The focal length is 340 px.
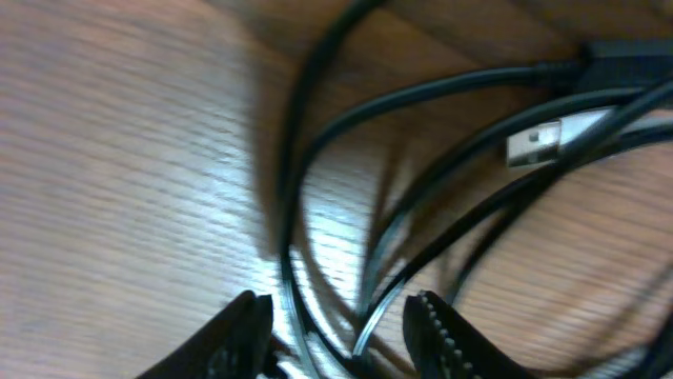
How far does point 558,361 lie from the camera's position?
12.7 centimetres

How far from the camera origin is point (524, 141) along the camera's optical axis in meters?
0.09

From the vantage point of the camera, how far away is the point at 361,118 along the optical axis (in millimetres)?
91

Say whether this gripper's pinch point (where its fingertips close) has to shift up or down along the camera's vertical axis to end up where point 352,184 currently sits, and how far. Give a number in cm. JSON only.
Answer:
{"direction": "up", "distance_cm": 3.5}

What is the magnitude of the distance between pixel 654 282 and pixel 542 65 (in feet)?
0.29

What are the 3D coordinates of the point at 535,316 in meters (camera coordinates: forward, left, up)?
(0.118, -0.069, -0.044)

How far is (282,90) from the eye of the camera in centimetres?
8.8

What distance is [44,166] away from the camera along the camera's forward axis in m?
0.09

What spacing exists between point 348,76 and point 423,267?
0.207ft

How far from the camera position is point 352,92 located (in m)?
0.09

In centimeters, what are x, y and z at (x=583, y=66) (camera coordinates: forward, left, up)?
(8.6, -6.2, 3.1)

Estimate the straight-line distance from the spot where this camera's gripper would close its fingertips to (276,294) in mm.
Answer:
26

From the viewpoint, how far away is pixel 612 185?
0.326 ft

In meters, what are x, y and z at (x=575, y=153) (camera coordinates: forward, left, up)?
(0.095, -0.067, 0.010)

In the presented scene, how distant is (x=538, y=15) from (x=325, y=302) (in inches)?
3.98

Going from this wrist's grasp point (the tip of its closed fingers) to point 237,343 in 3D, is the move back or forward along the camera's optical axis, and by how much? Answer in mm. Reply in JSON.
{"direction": "back", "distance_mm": 22}

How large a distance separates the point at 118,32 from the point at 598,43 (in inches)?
4.66

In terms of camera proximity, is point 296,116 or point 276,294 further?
point 276,294

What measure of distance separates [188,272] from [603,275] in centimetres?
13.6

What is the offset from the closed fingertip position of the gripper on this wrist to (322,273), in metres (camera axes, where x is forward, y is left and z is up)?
(0.014, 0.004, 0.007)

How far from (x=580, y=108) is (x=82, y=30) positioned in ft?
0.42

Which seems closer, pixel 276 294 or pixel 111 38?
pixel 111 38

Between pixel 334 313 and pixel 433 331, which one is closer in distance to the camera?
pixel 433 331

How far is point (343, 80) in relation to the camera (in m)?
0.09

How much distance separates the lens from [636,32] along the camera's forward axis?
0.08 metres
